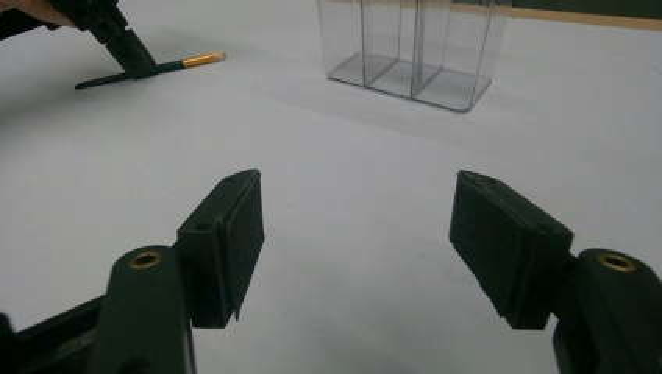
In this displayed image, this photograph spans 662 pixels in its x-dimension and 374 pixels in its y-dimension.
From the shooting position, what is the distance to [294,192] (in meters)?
0.203

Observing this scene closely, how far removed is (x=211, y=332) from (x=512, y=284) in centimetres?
12.4

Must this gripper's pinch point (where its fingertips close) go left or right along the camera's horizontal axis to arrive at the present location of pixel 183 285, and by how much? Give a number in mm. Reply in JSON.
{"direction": "left", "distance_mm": 35}

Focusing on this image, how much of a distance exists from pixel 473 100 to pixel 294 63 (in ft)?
0.572

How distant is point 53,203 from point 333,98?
206 mm

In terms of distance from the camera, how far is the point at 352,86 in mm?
284

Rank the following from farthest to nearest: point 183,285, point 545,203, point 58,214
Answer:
point 58,214 → point 545,203 → point 183,285

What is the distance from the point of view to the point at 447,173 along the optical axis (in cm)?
20.0

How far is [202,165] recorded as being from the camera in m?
0.229

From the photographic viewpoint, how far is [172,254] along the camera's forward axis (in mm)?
68

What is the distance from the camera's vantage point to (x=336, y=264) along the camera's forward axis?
165 mm

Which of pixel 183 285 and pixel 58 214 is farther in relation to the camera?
pixel 58 214

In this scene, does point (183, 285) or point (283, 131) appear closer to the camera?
point (183, 285)

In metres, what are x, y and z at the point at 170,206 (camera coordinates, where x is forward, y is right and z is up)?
(0.205, -0.096, -0.012)

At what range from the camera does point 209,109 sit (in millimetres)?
282

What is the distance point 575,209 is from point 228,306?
7.01 inches

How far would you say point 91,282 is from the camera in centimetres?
17.1

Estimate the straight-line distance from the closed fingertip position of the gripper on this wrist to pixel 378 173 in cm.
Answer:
9.7

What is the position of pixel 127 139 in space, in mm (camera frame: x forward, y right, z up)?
(262, -158, 37)

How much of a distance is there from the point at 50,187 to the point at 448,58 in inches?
10.99

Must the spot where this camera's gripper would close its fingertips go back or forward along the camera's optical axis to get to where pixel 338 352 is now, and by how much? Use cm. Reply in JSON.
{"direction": "forward", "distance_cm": 2.3}

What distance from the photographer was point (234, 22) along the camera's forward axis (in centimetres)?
43.0

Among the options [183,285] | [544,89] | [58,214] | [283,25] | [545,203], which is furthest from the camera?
[283,25]

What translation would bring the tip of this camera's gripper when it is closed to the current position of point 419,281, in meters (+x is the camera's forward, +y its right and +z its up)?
(0.042, 0.032, -0.037)

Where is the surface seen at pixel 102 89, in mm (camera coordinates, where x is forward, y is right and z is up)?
(327, -222, 95)

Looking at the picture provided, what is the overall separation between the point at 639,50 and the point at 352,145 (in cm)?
26.2

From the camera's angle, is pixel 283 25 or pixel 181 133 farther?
pixel 283 25
